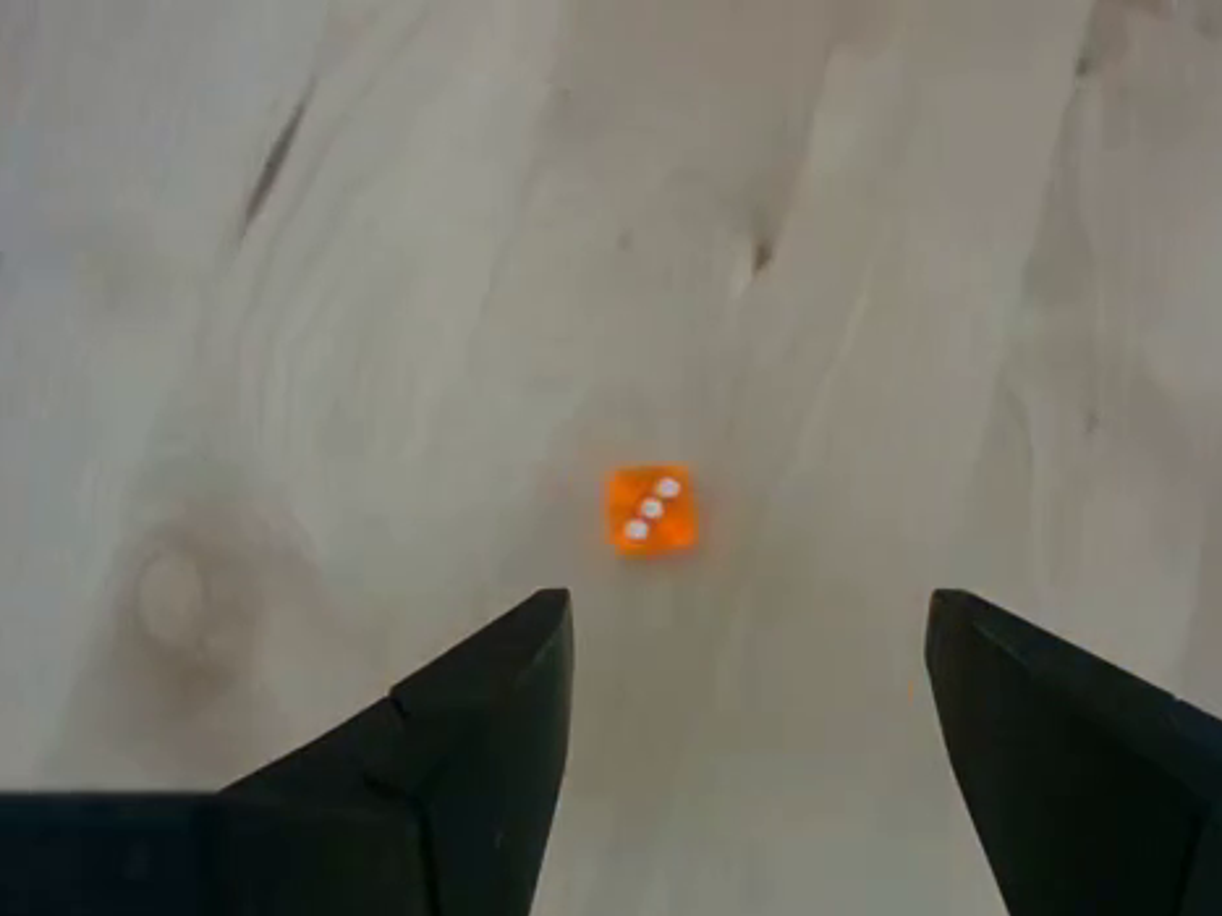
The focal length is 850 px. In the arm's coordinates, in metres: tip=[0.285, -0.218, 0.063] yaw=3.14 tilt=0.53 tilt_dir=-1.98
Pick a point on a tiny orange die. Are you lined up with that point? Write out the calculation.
Tiny orange die: at (650, 511)
Where the gripper would land: (653, 619)
Error right in the picture: about -0.002 m
Error up in the picture: about 0.020 m
Picture right, in the arm's axes = (cos(yaw), sin(yaw)) = (cos(3.14), sin(3.14)) = (-1.000, 0.002)
Picture up, in the arm's axes = (-sin(yaw), cos(yaw)) = (-0.002, -1.000)
Move = error right * picture right + error up * picture up = -0.002 * (-1.000, 0.002) + 0.020 * (-0.002, -1.000) = (0.002, -0.020) m
New position = tip + move = (0.285, -0.218) + (0.002, -0.020) = (0.287, -0.238) m
Length of the move = sqrt(0.002^2 + (-0.020)^2) = 0.02010 m
Lined up (within 0.02 m)? 0.02010 >= 0.02, so no
